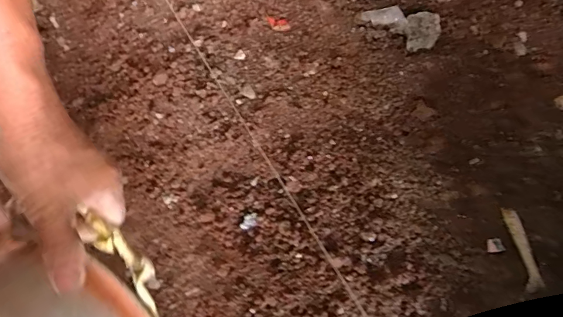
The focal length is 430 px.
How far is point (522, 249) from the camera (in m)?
0.422
